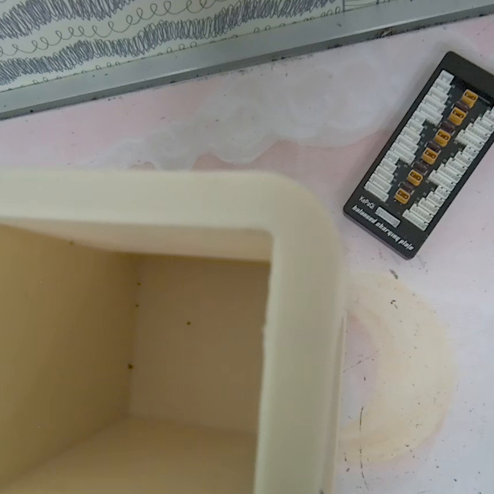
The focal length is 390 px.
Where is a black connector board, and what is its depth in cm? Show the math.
Position in the image: (465, 106)
Opposite edges: (397, 128), (468, 178)
Size in pixels = √((468 − 397)² + (178 − 128)²) = 87 px
Physical size ≈ 6.6 cm
Depth = focal length × physical size ÷ size in pixels = 390 × 6.6 ÷ 87 = 29.6 cm
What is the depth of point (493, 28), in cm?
31.1
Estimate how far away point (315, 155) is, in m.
0.338
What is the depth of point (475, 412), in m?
0.307
